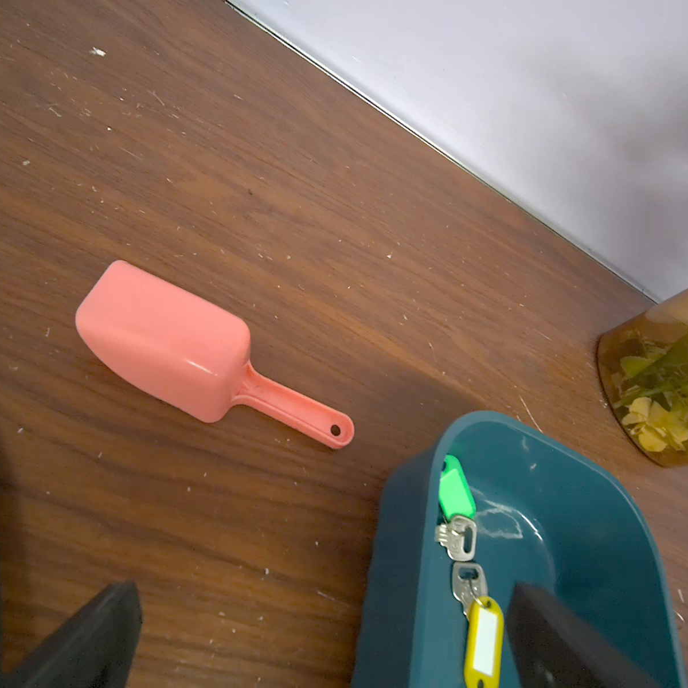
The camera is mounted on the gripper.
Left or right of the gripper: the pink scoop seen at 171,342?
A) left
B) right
A
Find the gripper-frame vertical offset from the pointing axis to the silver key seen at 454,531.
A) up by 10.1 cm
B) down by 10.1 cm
B
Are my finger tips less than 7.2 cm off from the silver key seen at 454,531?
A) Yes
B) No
B
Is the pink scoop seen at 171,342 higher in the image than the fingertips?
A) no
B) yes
B
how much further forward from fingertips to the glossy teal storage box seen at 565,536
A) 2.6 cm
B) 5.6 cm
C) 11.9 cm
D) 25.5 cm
C
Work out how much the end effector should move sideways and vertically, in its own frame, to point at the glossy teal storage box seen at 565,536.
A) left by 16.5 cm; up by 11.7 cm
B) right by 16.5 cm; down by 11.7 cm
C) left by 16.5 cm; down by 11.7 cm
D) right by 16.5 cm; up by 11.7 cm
B
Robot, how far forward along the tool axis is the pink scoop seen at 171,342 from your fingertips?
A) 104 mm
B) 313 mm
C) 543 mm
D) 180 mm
A
